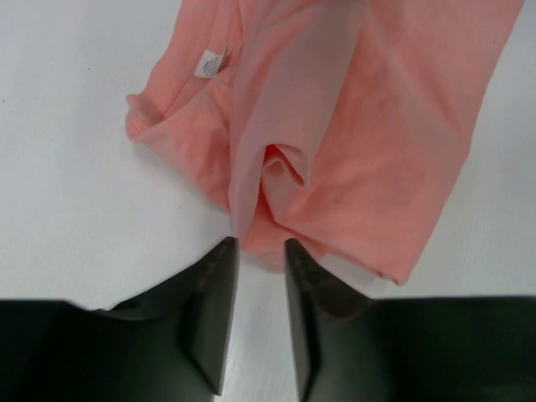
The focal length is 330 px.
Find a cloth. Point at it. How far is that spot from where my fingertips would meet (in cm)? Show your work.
Where the fingertips would meet: at (257, 241), depth ≈ 14.9 cm
Cloth: at (371, 83), depth ≈ 23.3 cm
Ahead = object depth - fingertip depth = 23.3 - 14.9 = 8.4 cm
Right of the fingertips ≈ 7.8 cm
Down from the fingertips ≈ -10.4 cm
Total distance = √(ahead² + right² + down²) = √(8.4² + 7.8² + (-10.4)²) = 15.5 cm
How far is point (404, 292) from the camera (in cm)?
25.5
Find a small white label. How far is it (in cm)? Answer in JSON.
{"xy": [207, 69], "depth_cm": 25.8}
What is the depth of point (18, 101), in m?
0.251
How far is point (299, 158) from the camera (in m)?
0.167
